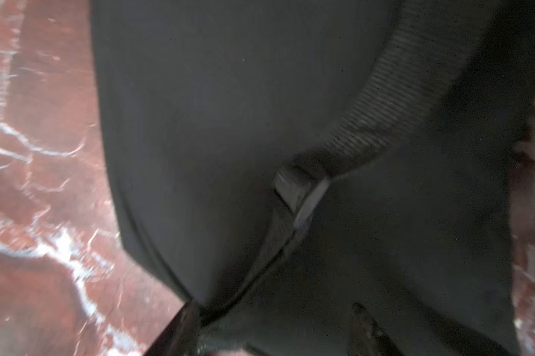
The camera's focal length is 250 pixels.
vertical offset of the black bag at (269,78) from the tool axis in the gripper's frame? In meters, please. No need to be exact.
You'd move 0.07 m up.
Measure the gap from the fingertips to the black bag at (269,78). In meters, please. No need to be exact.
About 0.09 m straight-line.
